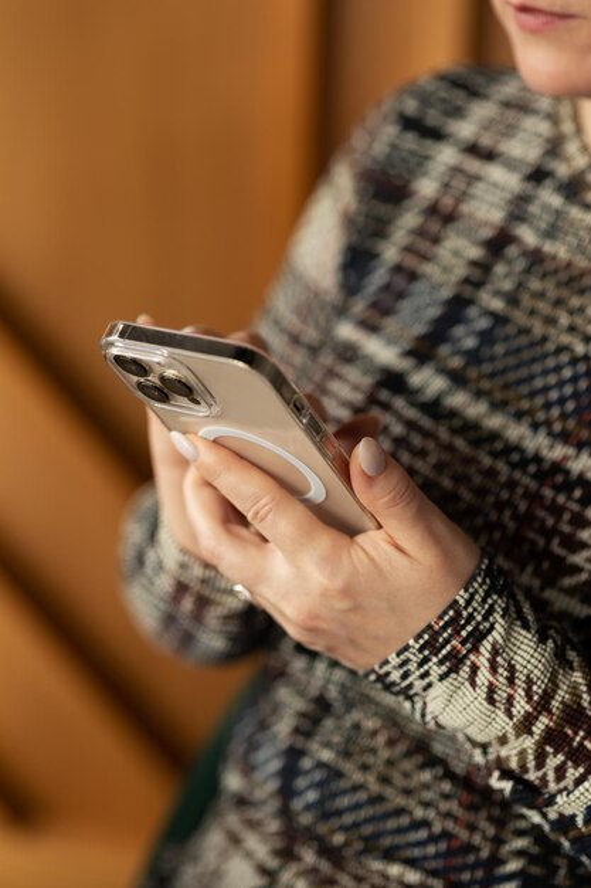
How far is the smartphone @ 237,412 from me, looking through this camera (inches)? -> 26.8 inches
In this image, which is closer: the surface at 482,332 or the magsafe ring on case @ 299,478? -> the magsafe ring on case @ 299,478
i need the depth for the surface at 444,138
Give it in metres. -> 0.921 metres
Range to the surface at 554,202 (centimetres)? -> 85.1 centimetres
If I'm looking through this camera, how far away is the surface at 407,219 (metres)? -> 0.910 metres
